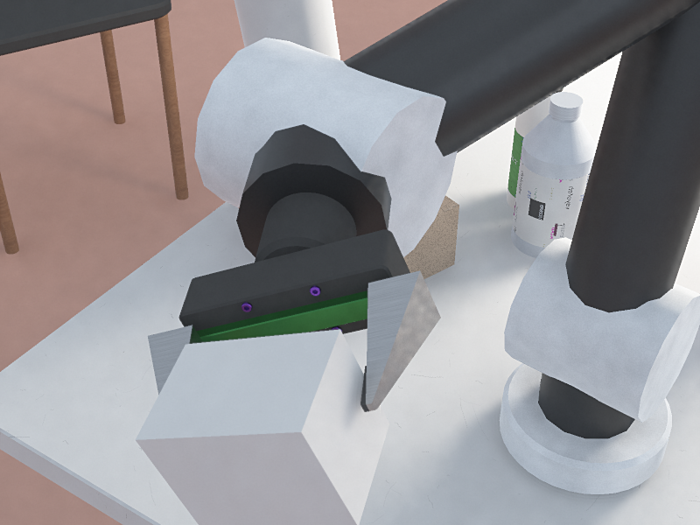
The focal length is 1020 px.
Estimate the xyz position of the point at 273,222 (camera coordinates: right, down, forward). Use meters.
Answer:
(-0.037, -0.019, 0.492)

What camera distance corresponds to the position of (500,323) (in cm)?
93.1

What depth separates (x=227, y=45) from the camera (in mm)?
2840

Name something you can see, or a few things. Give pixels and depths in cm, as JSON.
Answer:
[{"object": "block", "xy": [267, 431], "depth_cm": 36.9}]

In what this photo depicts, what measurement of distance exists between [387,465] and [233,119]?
358mm

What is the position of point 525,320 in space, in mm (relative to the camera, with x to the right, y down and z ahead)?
(127, 42, 736)

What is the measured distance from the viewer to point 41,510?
157.9cm

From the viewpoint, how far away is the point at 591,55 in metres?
0.57

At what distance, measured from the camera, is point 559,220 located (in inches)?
38.36

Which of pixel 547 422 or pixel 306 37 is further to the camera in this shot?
pixel 306 37

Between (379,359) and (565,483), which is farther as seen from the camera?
(565,483)

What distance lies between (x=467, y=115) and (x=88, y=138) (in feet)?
6.65

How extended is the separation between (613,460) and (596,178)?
0.22m

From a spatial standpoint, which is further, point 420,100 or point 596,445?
point 596,445

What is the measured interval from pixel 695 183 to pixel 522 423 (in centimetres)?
23.4

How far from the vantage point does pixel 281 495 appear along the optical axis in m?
0.39

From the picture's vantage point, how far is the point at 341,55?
2792 millimetres

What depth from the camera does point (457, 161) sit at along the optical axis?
1146 mm
